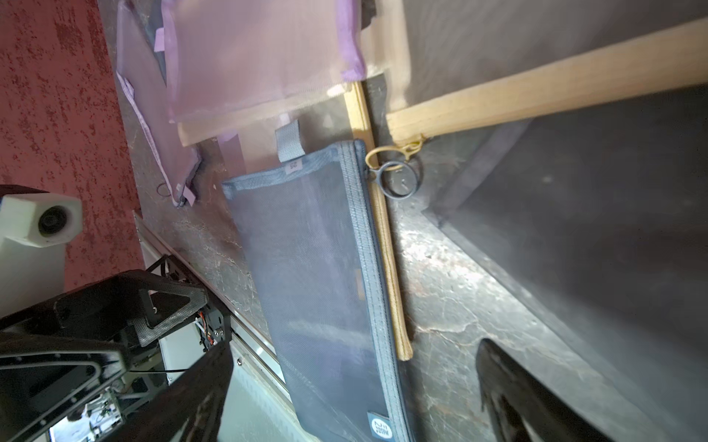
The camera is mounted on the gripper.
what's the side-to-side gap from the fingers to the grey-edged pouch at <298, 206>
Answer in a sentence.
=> Lining my fingers up with the grey-edged pouch at <298, 206> takes a sideways move of 4 centimetres to the left.
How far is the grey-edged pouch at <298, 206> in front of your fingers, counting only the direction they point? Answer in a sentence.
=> The gripper's remaining advance to be level with the grey-edged pouch at <298, 206> is 9 centimetres.
